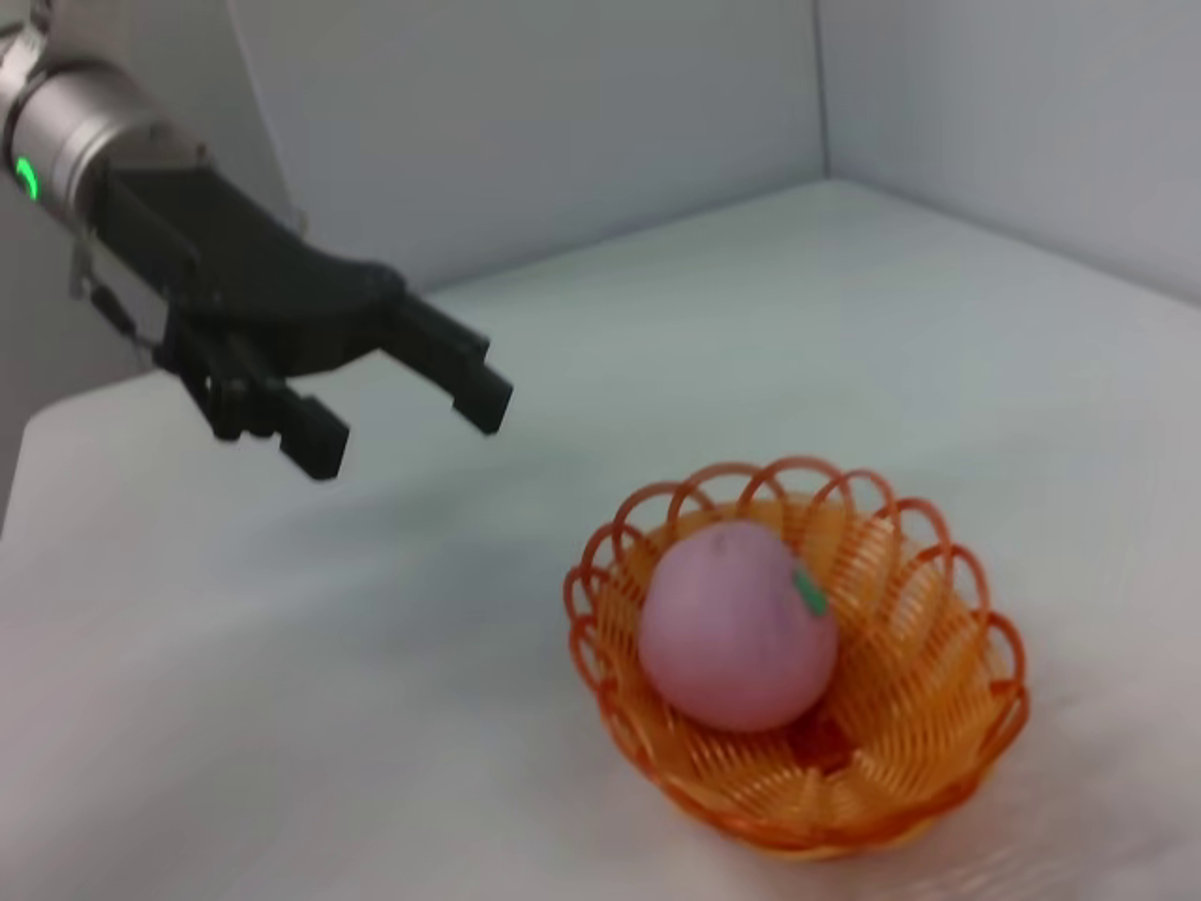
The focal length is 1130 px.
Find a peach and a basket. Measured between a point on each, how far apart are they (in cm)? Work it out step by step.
Peach: at (736, 629), depth ≈ 33.5 cm
Basket: at (929, 641), depth ≈ 35.7 cm
Offset in the image plane ≈ 6.3 cm
Depth offset = 35.7 - 33.5 = 2.2 cm
Total distance = sqrt(offset in the image plane^2 + depth offset^2) = sqrt(6.3^2 + 2.2^2) = 6.7 cm
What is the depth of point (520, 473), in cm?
55.0
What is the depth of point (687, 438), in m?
0.550
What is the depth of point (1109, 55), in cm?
58.4
